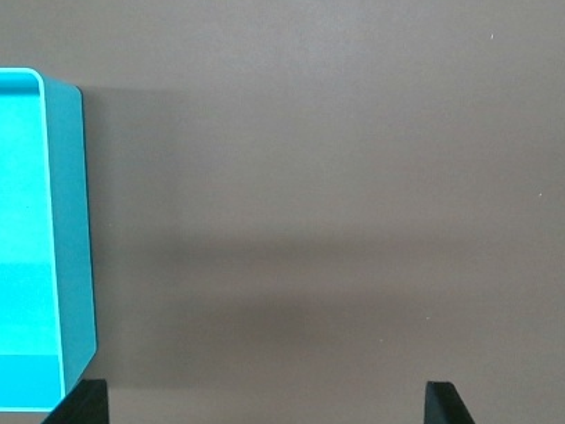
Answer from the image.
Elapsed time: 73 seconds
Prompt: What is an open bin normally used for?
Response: It is normally used for holding or storing things.

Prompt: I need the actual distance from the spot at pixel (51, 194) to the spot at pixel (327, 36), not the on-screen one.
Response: about 30.6 centimetres

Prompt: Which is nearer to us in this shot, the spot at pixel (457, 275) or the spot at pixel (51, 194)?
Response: the spot at pixel (51, 194)

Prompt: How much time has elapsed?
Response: 73 seconds

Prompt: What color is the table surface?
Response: The surface is a brownish grey.

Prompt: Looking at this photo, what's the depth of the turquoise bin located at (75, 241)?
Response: about 54.4 centimetres

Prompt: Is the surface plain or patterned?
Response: The surface is plain, with soft shadows and a few tiny pale specks.

